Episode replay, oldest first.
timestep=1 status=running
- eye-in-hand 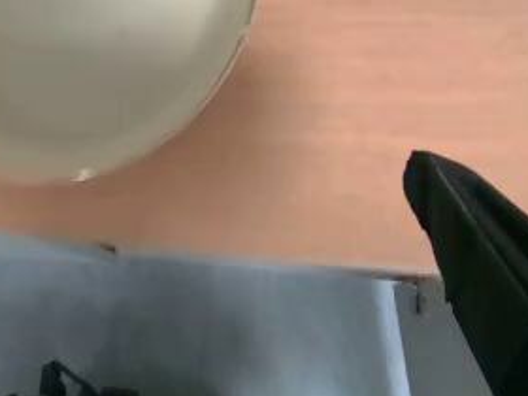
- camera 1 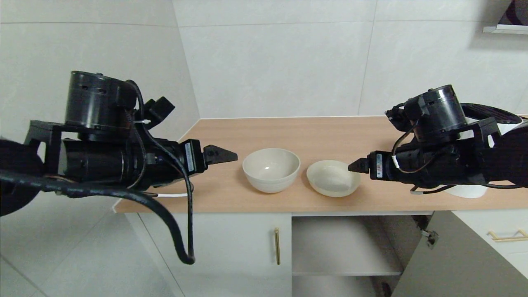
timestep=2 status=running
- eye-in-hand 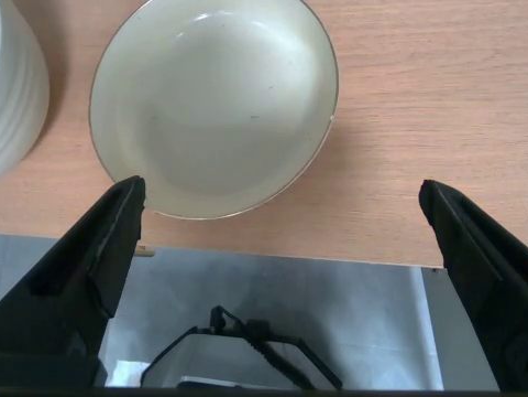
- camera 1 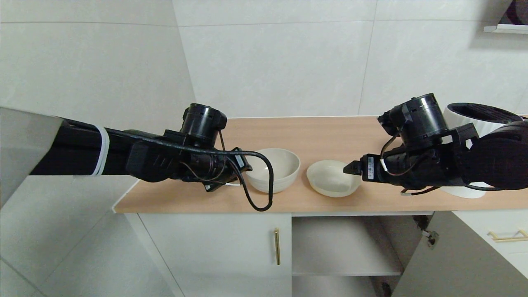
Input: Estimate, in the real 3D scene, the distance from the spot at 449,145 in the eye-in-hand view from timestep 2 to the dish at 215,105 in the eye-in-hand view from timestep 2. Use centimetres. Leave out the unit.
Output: 14.2
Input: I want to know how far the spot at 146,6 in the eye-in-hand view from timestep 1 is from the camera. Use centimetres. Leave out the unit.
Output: 24.2
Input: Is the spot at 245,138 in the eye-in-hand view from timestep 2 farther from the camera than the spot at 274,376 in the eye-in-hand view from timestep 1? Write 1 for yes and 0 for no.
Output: 0
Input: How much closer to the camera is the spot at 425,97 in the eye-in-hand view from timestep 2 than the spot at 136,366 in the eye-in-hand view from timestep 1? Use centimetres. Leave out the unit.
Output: 74.1
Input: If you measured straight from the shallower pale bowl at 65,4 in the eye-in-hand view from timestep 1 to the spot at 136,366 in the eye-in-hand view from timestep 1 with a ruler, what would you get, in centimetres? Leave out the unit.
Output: 79.8
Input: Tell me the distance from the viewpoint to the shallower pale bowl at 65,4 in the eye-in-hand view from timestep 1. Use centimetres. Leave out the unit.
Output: 24.2
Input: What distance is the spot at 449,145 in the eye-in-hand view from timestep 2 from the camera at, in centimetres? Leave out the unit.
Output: 20.1
